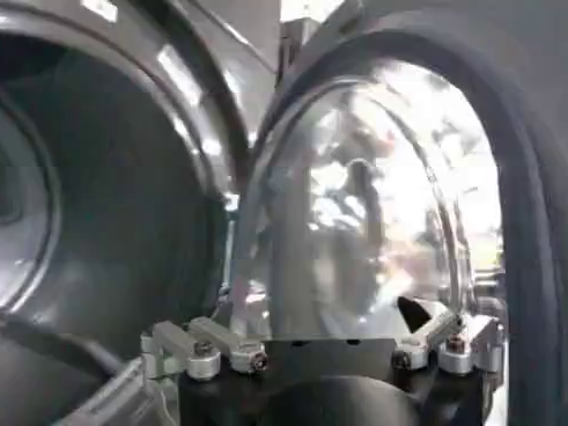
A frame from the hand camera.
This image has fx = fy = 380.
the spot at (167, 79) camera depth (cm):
49.1
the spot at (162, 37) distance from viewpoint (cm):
46.7
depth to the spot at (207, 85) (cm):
52.3
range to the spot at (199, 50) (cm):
49.4
